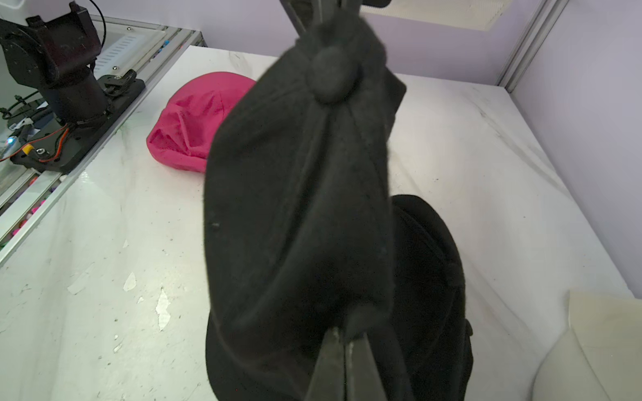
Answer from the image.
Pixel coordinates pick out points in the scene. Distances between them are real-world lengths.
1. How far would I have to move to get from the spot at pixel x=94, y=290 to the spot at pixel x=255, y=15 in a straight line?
Around 0.559 meters
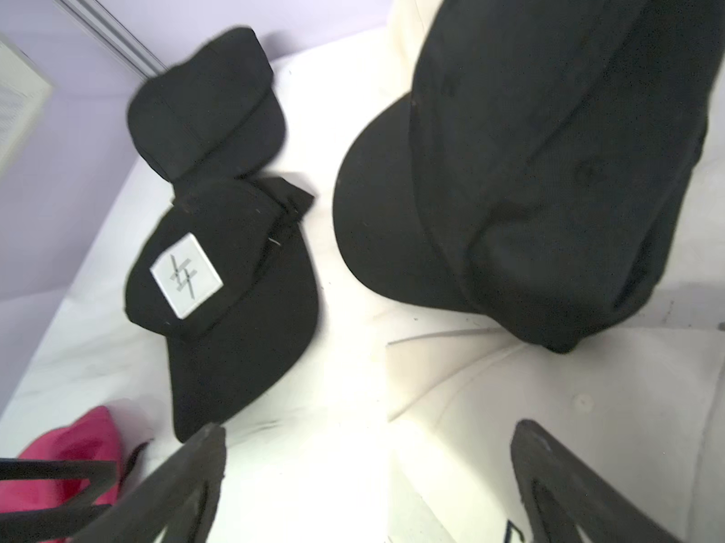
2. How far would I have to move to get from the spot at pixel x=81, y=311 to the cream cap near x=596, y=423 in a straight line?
Around 0.568 meters
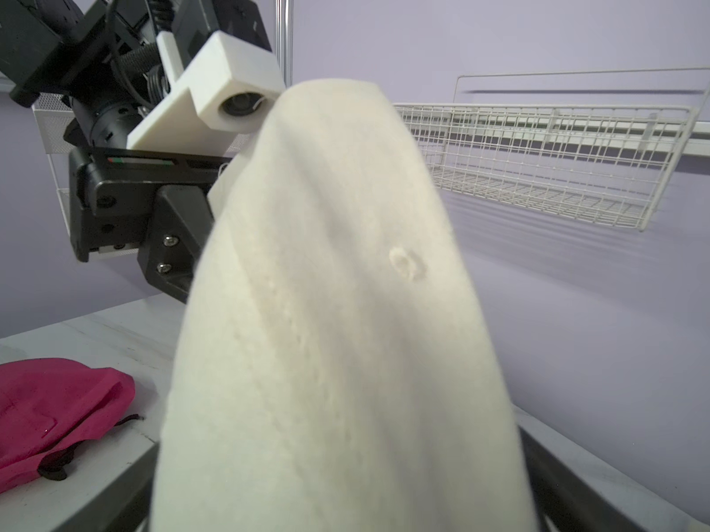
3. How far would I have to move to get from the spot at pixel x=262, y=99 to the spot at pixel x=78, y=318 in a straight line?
Around 0.691 meters
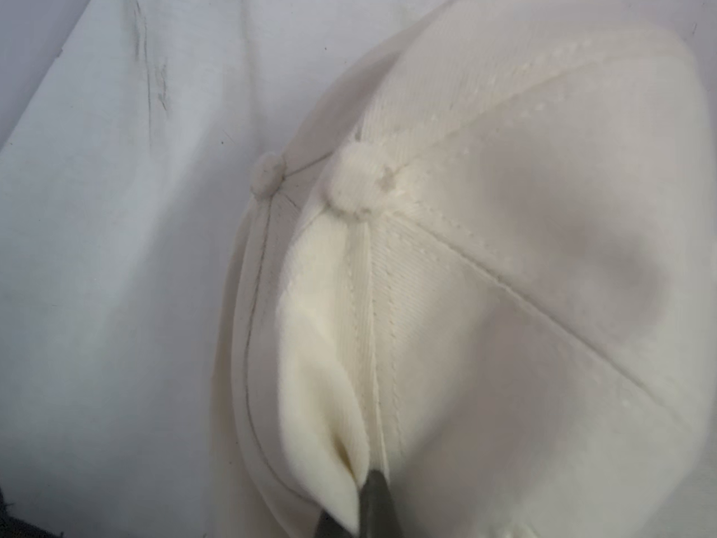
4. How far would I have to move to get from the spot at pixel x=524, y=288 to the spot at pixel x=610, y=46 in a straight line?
Around 0.046 meters
